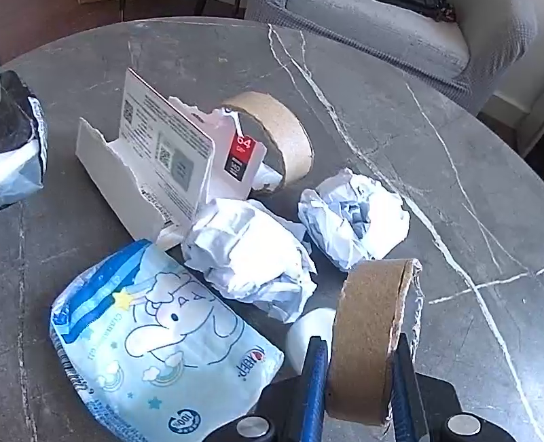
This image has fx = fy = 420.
### Is the point at column 262, row 54 less than 48 cm from the camera? (yes/no)
yes

### What's the range from the camera to the point at column 20, row 337?
about 13.9 cm

### Which one's further back, the point at column 442, row 409 or the point at column 206, row 341?
the point at column 206, row 341

### Let me know the depth of the point at column 141, row 68.
about 26.7 cm

### Kindly provide the distance between the point at column 20, row 337 and the point at column 442, row 409.
about 15.0 cm

